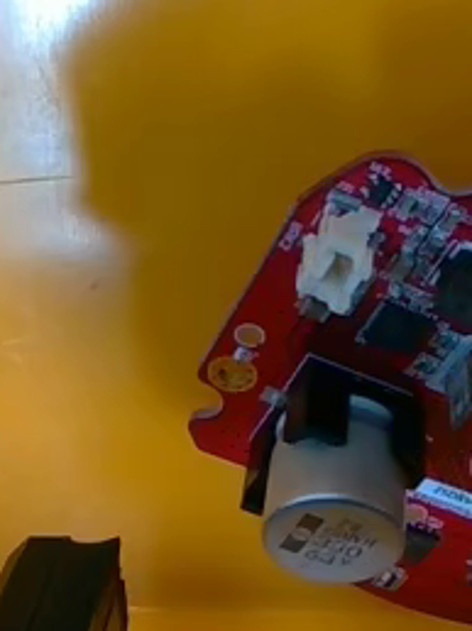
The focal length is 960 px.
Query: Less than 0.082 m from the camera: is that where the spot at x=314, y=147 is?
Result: no
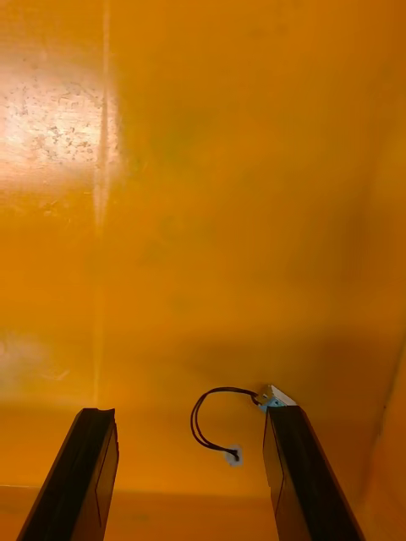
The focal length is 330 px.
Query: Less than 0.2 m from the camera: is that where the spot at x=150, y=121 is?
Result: yes
